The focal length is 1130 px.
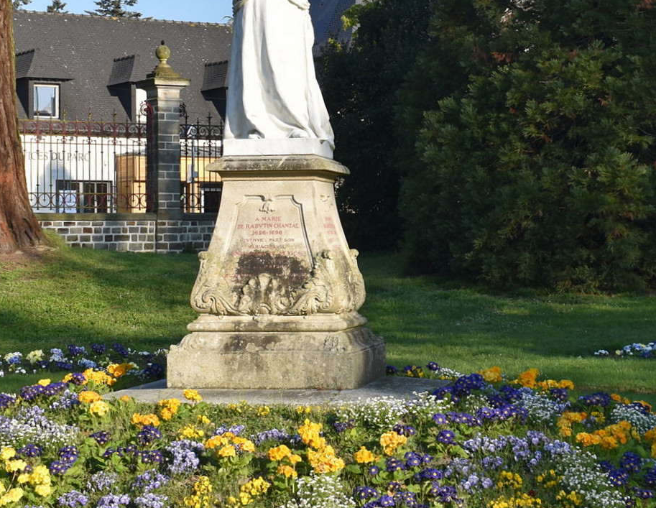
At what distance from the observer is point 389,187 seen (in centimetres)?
2408

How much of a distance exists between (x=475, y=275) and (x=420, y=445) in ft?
38.3

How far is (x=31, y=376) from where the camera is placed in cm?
1011

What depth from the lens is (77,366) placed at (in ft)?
35.4

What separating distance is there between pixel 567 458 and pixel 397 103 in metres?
17.3

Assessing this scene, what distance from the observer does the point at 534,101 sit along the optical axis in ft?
55.0

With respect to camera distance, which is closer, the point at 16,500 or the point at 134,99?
the point at 16,500

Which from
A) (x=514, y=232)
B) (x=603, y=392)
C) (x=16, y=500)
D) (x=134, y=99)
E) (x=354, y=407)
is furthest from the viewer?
(x=134, y=99)

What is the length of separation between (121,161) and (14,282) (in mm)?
15757

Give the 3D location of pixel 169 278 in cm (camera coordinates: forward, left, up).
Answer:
(1724, 243, -37)

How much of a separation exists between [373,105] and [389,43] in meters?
1.49

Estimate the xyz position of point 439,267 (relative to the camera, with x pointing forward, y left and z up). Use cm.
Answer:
(1867, -184, -22)

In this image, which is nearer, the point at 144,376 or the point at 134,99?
the point at 144,376

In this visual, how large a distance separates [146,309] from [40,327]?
1.63m

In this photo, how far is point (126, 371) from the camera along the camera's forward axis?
8.85 meters

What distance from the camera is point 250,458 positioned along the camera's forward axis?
19.8 feet

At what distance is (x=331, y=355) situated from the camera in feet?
23.9

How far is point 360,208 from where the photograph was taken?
24205 millimetres

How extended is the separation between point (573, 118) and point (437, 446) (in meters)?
11.5

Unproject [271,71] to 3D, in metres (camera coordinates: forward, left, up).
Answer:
(7.75, 0.39, 1.26)

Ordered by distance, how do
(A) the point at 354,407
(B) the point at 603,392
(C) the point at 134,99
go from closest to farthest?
(A) the point at 354,407 < (B) the point at 603,392 < (C) the point at 134,99

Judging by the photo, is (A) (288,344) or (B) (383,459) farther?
(A) (288,344)

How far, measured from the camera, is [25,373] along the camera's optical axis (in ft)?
34.0
